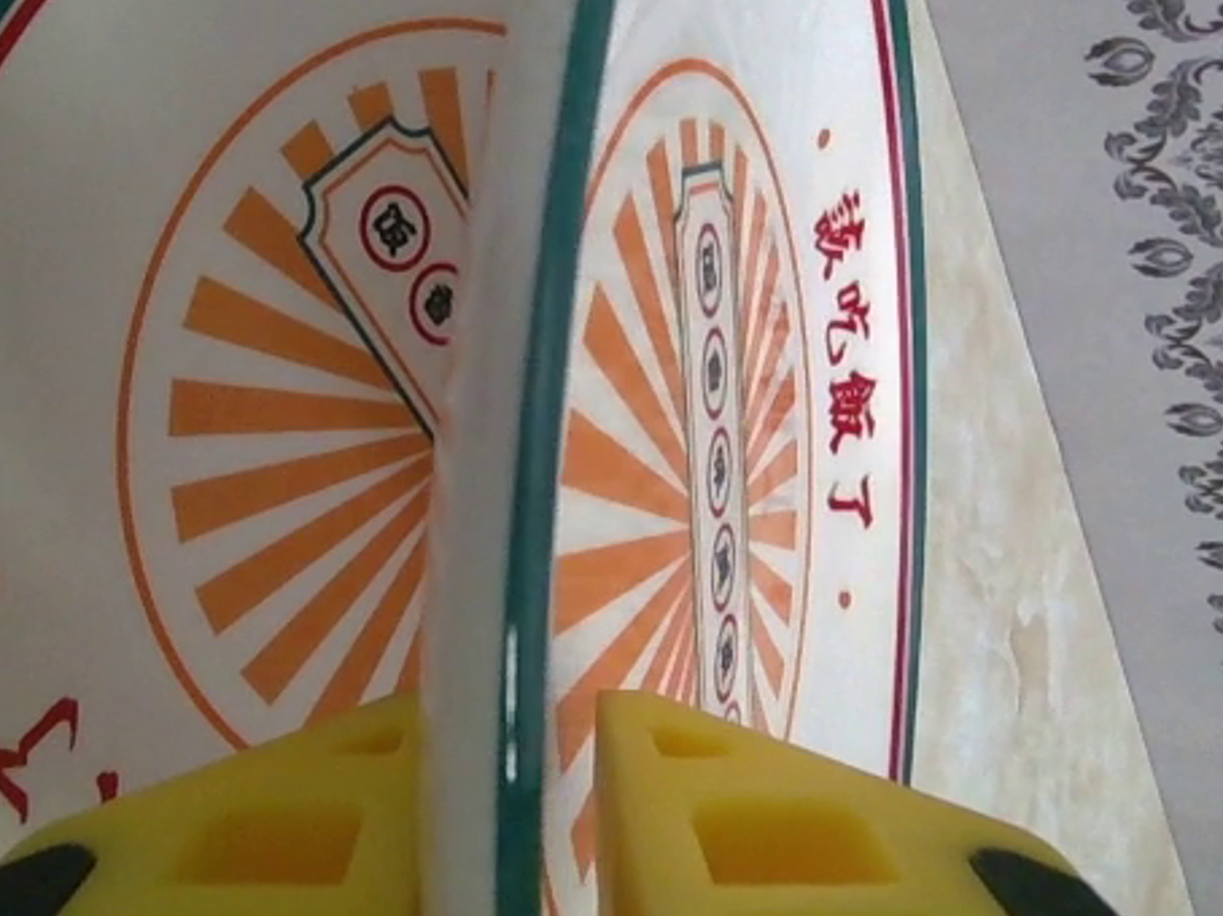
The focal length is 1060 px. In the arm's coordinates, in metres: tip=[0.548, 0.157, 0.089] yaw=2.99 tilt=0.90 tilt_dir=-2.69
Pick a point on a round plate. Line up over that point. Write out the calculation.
Round plate: at (125, 378)
Where the gripper would land: (177, 613)
Offset right in the image ≈ -0.007 m
Offset up in the image ≈ 0.031 m
Image right, in the arm's axes = (cos(yaw), sin(yaw)) = (cos(2.99), sin(2.99)) = (-0.989, 0.151)
Image up, in the arm's axes = (-sin(yaw), cos(yaw)) = (-0.151, -0.989)
Move = offset right × image right + offset up × image up = -0.007 × (-0.989, 0.151) + 0.031 × (-0.151, -0.989) = (0.002, -0.032) m
Target = tip + move = (0.548, 0.157) + (0.002, -0.032) = (0.550, 0.125) m
Distance to move = √(0.002² + (-0.032)²) = 0.032 m
Lined up before moving (within 0.02 m)? 0.032 ≥ 0.02, so no
